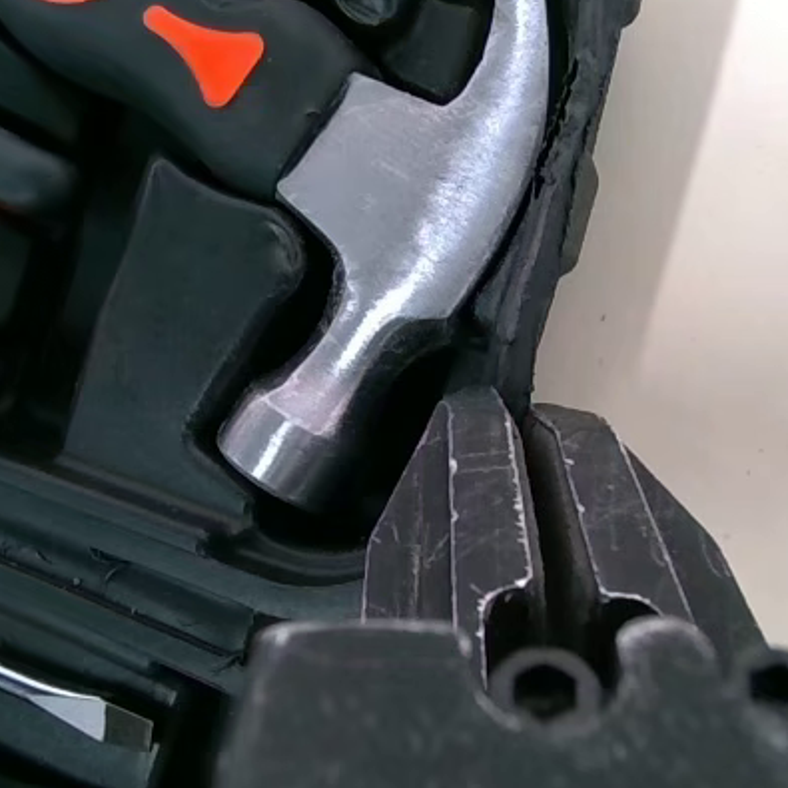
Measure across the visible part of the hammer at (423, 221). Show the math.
Real span ~ 3.3 cm
Edge pixels: (301, 156), (492, 258)
Span in pixels = sqrt((492 - 301)**2 + (258 - 156)**2) = 217 px
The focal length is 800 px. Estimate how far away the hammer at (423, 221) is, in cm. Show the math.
Depth = focal length * real span / span in pixels = 800 * 3.3 / 217 = 12.2 cm
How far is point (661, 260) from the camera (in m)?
0.131
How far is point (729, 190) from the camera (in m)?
0.131
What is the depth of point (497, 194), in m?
0.109
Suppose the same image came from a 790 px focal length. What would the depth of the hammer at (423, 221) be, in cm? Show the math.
Depth = focal length * real span / span in pixels = 790 * 3.3 / 217 = 12.0 cm
